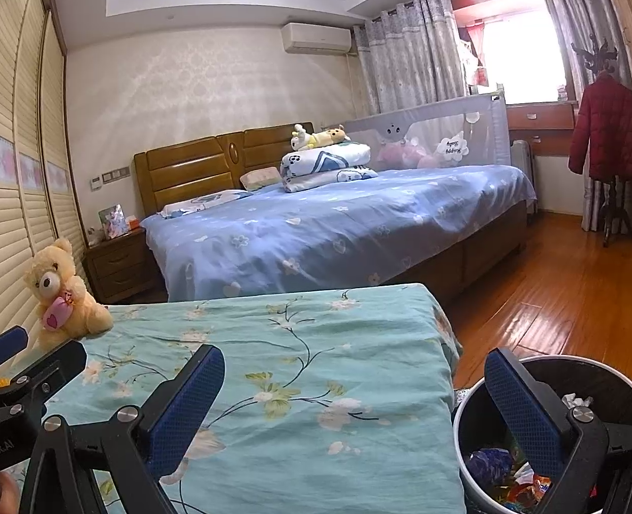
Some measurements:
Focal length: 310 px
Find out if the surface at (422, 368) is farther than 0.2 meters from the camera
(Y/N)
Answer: Y.
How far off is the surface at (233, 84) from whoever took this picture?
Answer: 2.46 meters.
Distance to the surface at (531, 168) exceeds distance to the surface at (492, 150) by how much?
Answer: 0.29 meters.
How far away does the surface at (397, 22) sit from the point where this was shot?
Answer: 2.38 meters.
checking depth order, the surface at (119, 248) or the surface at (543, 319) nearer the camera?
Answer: The surface at (543, 319).
